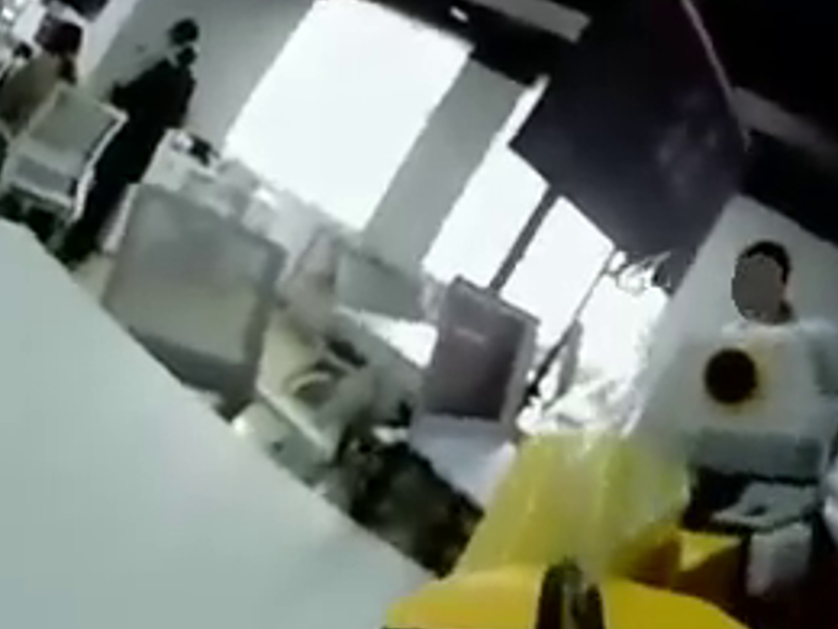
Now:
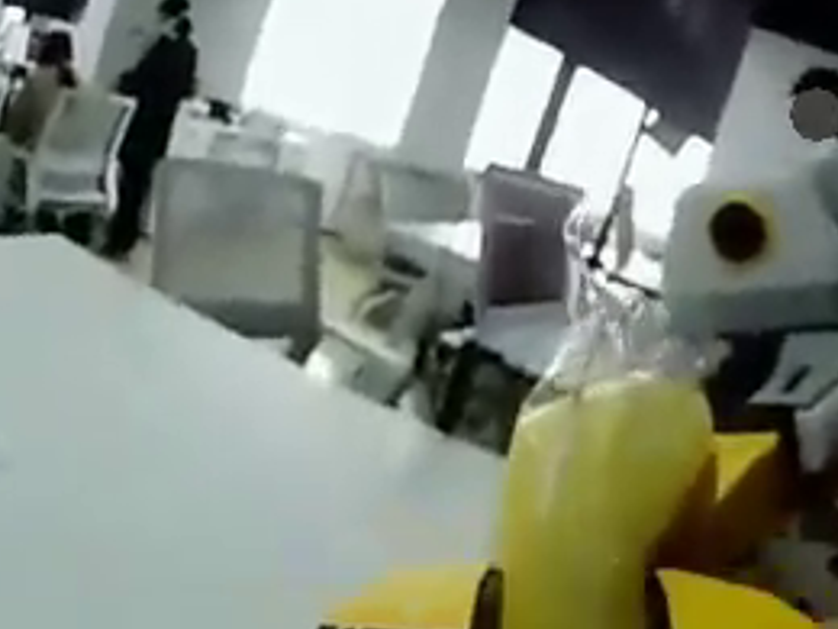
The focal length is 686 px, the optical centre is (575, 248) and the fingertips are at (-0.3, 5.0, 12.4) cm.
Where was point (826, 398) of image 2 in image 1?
[783, 529]
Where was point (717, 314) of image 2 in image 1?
[695, 448]
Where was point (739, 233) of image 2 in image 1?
[732, 379]
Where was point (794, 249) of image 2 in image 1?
[779, 402]
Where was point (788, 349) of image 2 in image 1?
[750, 491]
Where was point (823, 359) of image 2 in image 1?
[782, 503]
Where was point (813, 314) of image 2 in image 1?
[784, 465]
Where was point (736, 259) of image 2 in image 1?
[725, 402]
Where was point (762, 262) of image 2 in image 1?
[749, 409]
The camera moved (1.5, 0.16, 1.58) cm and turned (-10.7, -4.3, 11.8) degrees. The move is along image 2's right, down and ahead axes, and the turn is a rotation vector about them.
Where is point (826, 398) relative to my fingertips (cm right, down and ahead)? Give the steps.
Same point in image 1: (783, 529)
Lens distortion: too large to triangulate
Depth by eye: about 20.4 cm
Right of the camera: about 8.0 cm
Down from the camera: about 4.7 cm
Offset = (right, down, depth) - fingertips = (8.0, 4.7, 20.4) - (-0.3, 5.0, 12.4) = (8.3, -0.3, 8.0) cm
Between the fingers? no
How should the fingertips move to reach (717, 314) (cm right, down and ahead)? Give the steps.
Same point in image 1: (695, 448)
Lens distortion: too large to triangulate
Depth by eye: about 27.5 cm
Right of the camera = (x - centre x) * depth / focal length = (717 - 575) * 27.5 / 686 = 5.7 cm
Down from the camera = (y - centre y) * depth / focal length = (314 - 248) * 27.5 / 686 = 2.6 cm
Offset = (right, down, depth) - fingertips = (5.7, 2.6, 27.5) - (-0.3, 5.0, 12.4) = (6.0, -2.4, 15.1) cm
Between the fingers? no
